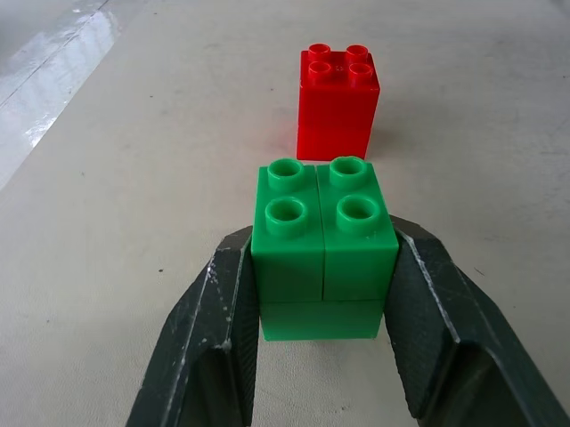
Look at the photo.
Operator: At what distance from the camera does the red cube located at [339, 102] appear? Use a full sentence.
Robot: The z-distance from the camera to the red cube located at [339, 102] is 14.2 centimeters.
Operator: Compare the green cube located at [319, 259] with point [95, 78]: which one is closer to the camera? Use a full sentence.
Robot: Comparing the green cube located at [319, 259] and point [95, 78], the smaller distance from the camera belongs to the green cube located at [319, 259].
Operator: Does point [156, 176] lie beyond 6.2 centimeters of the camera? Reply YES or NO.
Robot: YES
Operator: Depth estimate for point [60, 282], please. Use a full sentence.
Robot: The estimated depth of point [60, 282] from the camera is 11.7 centimeters.
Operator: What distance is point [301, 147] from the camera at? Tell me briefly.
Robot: Measured from the camera, point [301, 147] is 15.9 centimeters away.
